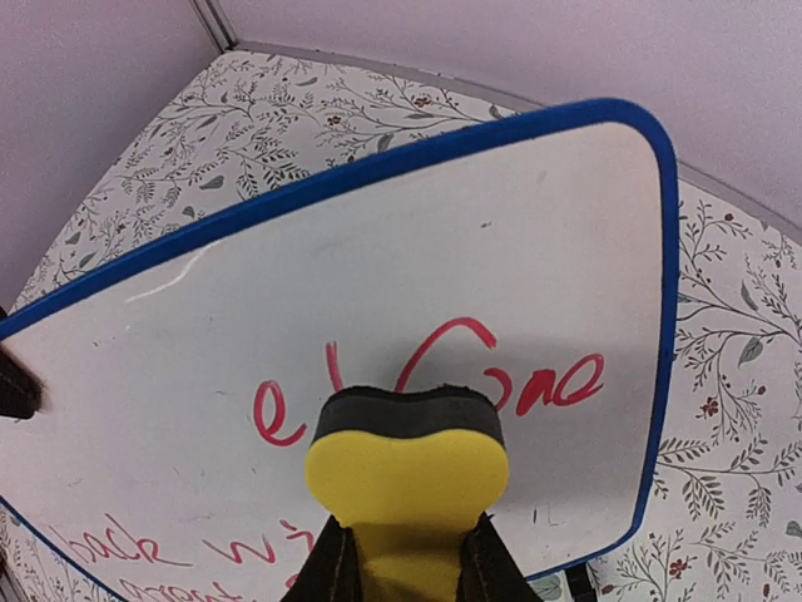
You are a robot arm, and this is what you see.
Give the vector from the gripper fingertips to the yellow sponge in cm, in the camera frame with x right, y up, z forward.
(0.0, 2.3, -2.2)
